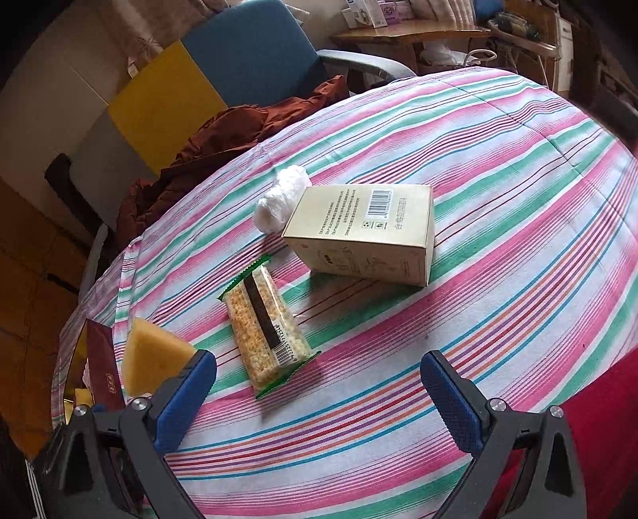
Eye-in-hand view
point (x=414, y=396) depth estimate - 13.3 centimeters
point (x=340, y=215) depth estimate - 15.5 centimeters
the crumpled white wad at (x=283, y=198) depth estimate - 21.3 centimeters
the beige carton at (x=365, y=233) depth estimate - 14.1 centimeters
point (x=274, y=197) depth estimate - 21.3 centimeters
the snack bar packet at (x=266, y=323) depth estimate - 17.4 centimeters
